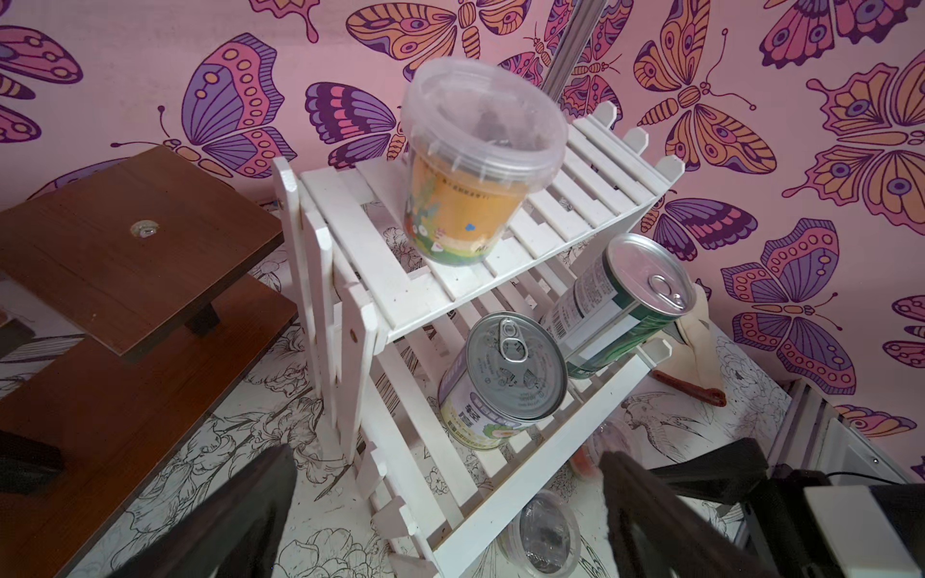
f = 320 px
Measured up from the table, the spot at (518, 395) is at 21.0 cm.
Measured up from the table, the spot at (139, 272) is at 16.2 cm.
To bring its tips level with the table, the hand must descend 30.0 cm.
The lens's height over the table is 40.3 cm.
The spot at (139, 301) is 16.2 cm above the table.
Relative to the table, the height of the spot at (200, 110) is 14.5 cm.
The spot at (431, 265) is 27.8 cm above the table.
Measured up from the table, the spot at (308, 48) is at 20.1 cm.
